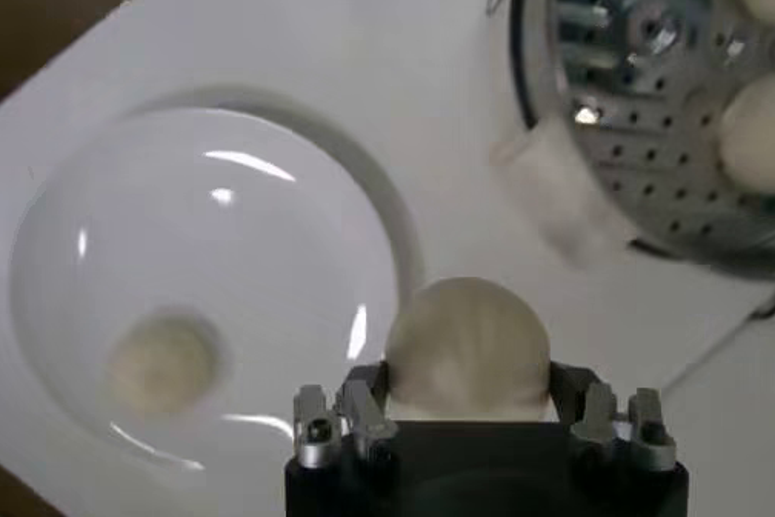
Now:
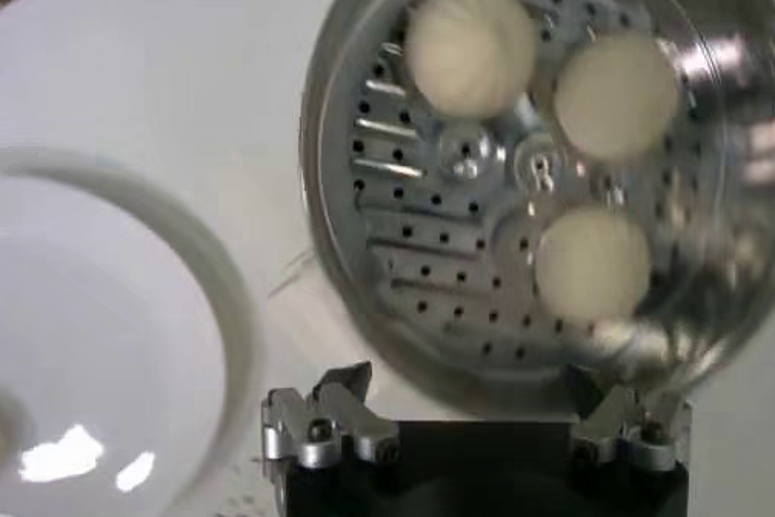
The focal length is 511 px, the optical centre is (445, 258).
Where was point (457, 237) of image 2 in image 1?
[646, 116]
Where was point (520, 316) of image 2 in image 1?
[706, 191]
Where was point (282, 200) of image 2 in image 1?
[435, 120]
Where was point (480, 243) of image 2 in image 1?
[667, 121]
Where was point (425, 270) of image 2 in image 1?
[617, 151]
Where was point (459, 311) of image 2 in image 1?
[648, 190]
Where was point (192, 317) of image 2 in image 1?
[366, 235]
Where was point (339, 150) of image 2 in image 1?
[539, 33]
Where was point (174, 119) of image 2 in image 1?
[334, 48]
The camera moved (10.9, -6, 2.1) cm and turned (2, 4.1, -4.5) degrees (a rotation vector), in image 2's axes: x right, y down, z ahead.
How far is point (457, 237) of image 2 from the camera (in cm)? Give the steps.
Same point in image 1: (646, 116)
Lens distortion: small
With the camera's turn undone = (646, 116) rotated by (-2, -4.1, 4.5) degrees = (613, 153)
Parallax in x = 613 - 457 = 156 px
Pixels from centre = 613 - 445 = 168 px
Depth = (focal length * move right - pixels from centre * move ahead) / parallax = (511 * 10.9 - 168 * 2.1) / 156 = (5569.9 - 352.8) / 156 = 5217.1 / 156 = 33.4 cm
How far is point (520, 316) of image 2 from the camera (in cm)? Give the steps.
Same point in image 1: (706, 191)
Lens distortion: small
With the camera's turn undone = (706, 191) rotated by (-2, -4.1, 4.5) degrees = (664, 229)
Parallax in x = 664 - 520 = 144 px
Pixels from centre = 664 - 445 = 219 px
Depth = (focal length * move right - pixels from centre * move ahead) / parallax = (511 * 10.9 - 219 * 2.1) / 144 = (5569.9 - 459.9) / 144 = 5110 / 144 = 35.5 cm
